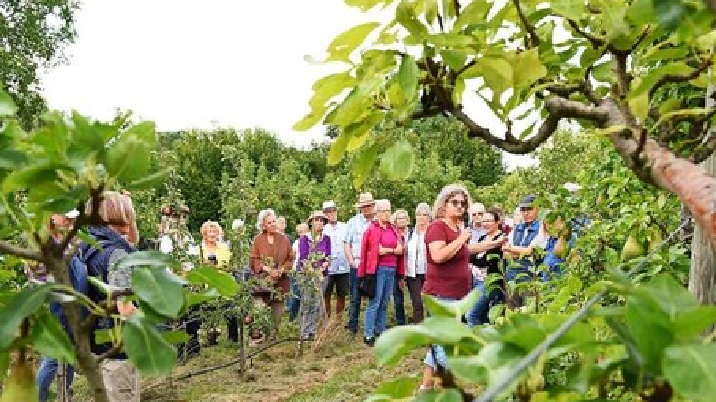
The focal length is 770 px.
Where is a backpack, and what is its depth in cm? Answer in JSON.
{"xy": [96, 270], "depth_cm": 287.7}
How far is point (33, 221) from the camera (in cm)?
91.9
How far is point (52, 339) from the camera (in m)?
0.887
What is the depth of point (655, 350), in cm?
73.7
